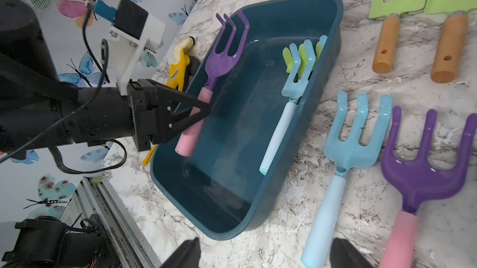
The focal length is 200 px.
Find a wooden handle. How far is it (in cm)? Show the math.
Pixel: (455, 26)
Edges: (442, 83), (458, 14)
Span in pixels = √((458 - 442)² + (83 - 14)²) = 71 px
Actual span ≈ 8.4 cm
Distance = focal length × actual span / span in pixels = 200 × 8.4 / 71 = 23.7 cm
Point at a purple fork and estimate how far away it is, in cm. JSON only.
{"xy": [220, 62], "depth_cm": 29.9}
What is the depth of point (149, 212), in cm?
41.9
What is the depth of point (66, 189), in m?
0.626
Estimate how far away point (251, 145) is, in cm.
33.8
